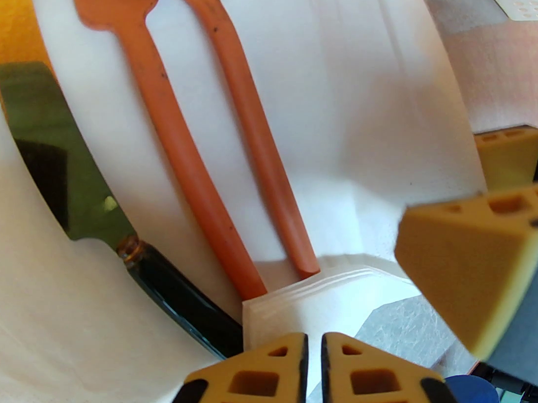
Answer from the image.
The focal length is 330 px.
If this photo were cut into a left photo and a right photo, which one, left or right, would the orange fork at <121, 9> mostly be missing from? right
A scan reads the image's pixels row by row starting from the bottom. Which does it reach first, the knife at <71, 183> or the orange fork at <121, 9>? the knife
